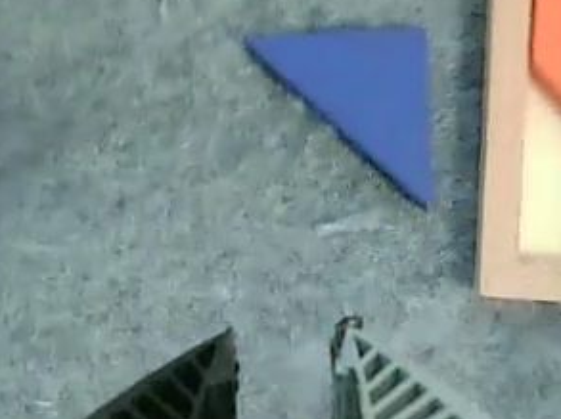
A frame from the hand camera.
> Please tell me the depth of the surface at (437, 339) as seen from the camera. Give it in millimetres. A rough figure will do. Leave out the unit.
232
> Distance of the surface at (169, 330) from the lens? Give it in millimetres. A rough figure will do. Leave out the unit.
238
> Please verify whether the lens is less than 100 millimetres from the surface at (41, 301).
No.
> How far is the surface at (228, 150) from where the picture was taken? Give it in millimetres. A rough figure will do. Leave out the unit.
237
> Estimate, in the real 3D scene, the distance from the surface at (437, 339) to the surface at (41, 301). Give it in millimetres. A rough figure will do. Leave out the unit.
110
